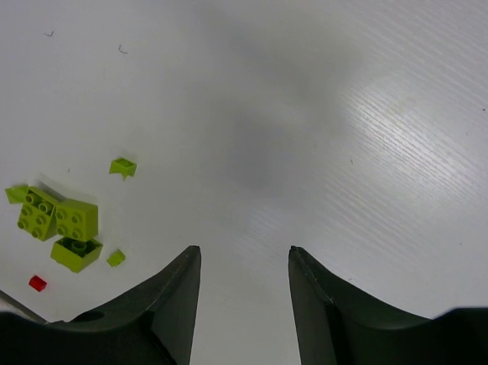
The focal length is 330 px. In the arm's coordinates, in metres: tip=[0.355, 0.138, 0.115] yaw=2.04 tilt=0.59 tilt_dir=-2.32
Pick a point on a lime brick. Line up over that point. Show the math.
Lime brick: pixel (75, 254)
Where the gripper would land: (281, 183)
Offset right in the picture ≈ -0.186 m
Offset up in the picture ≈ -0.069 m
Picture right, in the arm's axes = (cos(yaw), sin(yaw)) = (cos(2.04), sin(2.04)) = (-0.452, 0.892)
Picture up, in the arm's axes = (-sin(yaw), cos(yaw)) = (-0.892, -0.452)
Move = offset right × picture right + offset up × picture up = -0.186 × (-0.452, 0.892) + (-0.069) × (-0.892, -0.452) = (0.146, -0.135) m
New position = tip + move = (0.355, 0.138) + (0.146, -0.135) = (0.501, 0.003) m
Length of the move = √(0.146² + (-0.135)²) = 0.199 m
Lined up before the move (within 0.02 m)? 0.199 ≥ 0.02, so no
